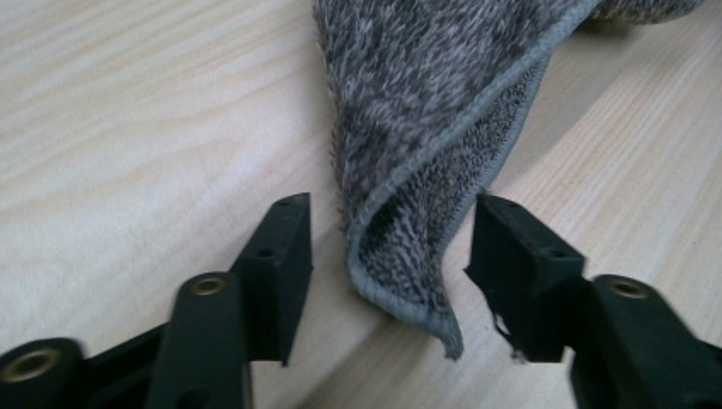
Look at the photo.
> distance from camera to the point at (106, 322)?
About 10cm.
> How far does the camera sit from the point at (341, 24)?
Estimated at 11cm.
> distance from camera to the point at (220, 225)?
It's roughly 11cm from the lens.
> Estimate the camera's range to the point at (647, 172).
The point at (647, 172) sits about 15cm away.
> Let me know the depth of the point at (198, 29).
14cm or so.
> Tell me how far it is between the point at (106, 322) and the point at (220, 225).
Around 4cm.
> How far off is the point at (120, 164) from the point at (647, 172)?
About 20cm apart.
